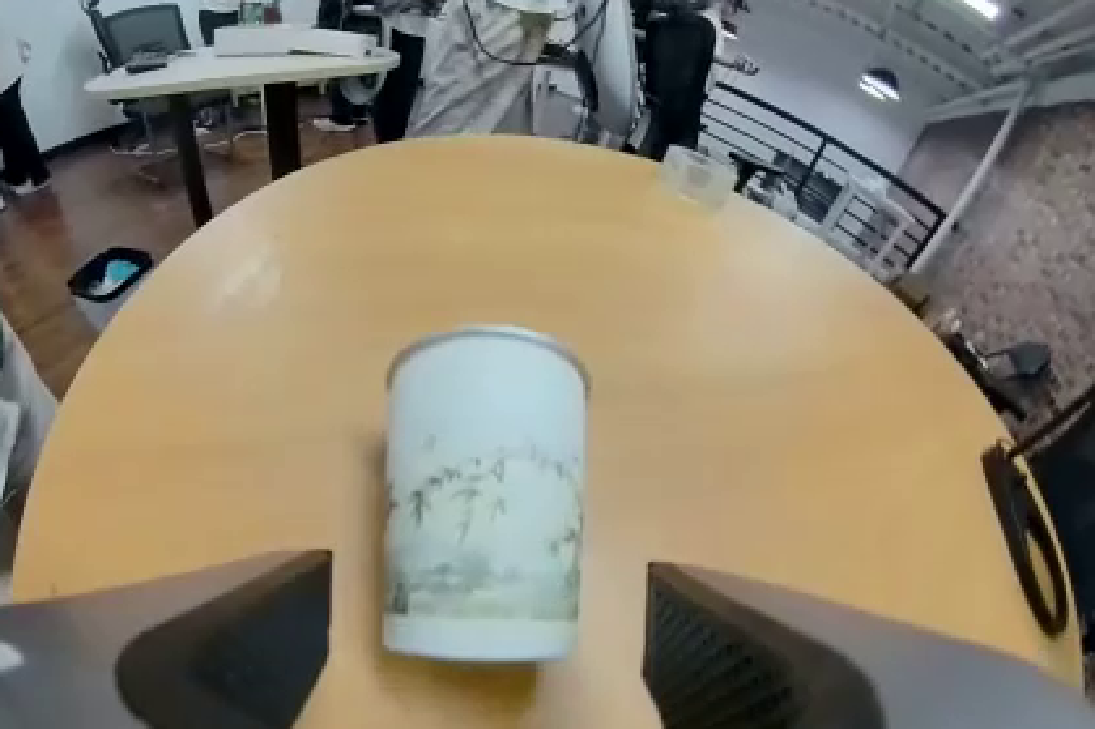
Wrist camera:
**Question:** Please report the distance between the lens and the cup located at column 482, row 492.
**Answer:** Roughly 10.1 centimetres from the viewpoint.

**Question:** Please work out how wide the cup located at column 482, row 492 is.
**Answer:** 5.9 centimetres, roughly.

